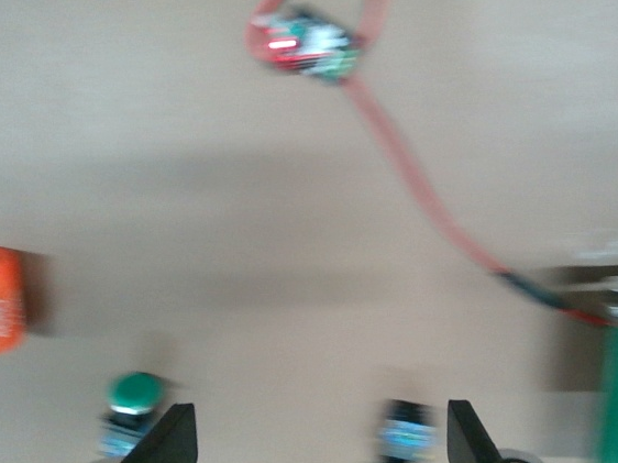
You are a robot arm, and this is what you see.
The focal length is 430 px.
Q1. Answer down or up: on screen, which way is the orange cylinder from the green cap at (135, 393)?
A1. up

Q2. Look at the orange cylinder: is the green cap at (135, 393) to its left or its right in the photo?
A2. right

